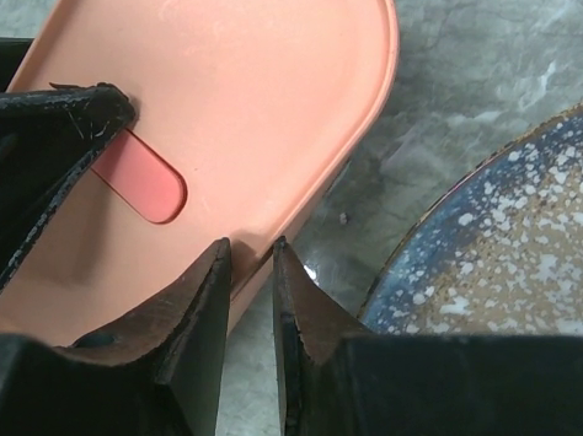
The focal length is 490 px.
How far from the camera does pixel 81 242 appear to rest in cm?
16.6

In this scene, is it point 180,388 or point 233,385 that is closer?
point 180,388

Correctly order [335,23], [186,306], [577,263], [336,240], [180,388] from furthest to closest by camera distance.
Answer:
1. [336,240]
2. [577,263]
3. [335,23]
4. [186,306]
5. [180,388]

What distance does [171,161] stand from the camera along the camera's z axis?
152 millimetres

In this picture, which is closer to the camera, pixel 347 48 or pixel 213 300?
pixel 213 300

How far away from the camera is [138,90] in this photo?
152mm

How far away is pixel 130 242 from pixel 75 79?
0.06 m

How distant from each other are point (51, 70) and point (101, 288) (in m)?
0.08

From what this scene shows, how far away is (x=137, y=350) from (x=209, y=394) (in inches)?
1.37

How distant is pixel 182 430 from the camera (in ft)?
0.24

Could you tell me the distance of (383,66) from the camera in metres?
0.13

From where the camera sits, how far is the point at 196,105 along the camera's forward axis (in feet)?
0.48

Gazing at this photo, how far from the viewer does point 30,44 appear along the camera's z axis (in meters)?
0.16

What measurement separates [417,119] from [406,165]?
1.8 cm

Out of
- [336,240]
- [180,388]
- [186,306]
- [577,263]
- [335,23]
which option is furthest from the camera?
[336,240]

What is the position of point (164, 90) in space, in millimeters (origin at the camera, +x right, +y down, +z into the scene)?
(-40, -40, 149)

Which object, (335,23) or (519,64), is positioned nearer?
(335,23)

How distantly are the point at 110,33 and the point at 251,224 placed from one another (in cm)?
7.7

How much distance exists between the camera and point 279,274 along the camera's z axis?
11.5 centimetres

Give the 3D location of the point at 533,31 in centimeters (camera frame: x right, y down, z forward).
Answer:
(8.6, -6.7, 17.3)

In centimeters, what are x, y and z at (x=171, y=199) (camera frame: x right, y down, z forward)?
(-3.8, -0.6, 15.3)

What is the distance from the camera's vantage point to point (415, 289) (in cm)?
17.7

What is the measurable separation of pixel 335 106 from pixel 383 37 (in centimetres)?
2.2
